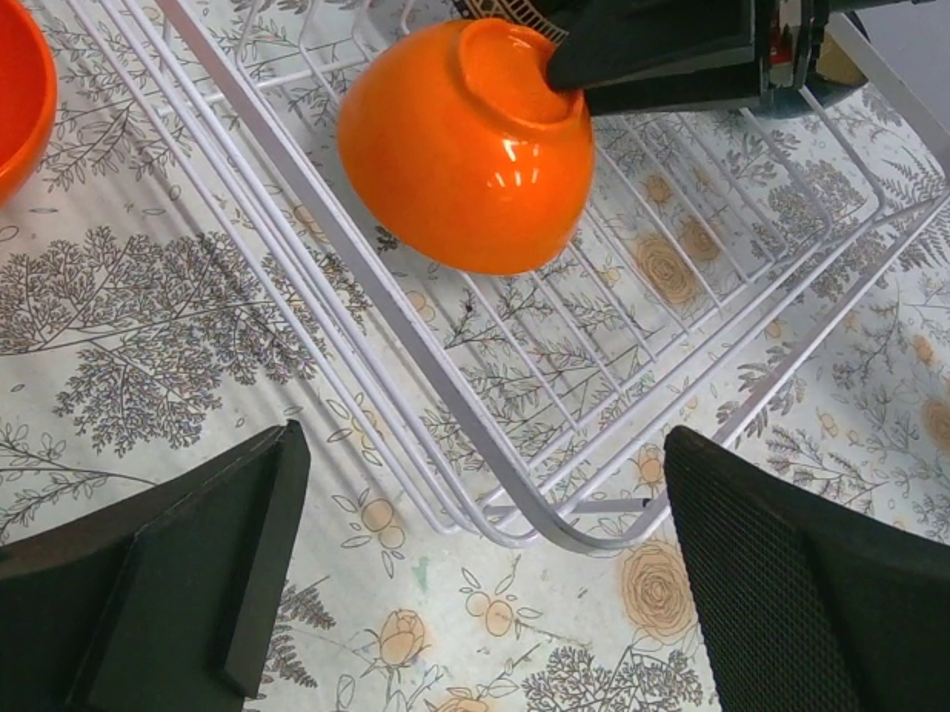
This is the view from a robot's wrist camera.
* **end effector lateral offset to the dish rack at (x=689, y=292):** Right by 11.3 cm
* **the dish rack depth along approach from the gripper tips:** 18.1 cm
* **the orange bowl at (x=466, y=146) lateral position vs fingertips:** Left by 0.7 cm
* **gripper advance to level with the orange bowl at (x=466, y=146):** 13.0 cm
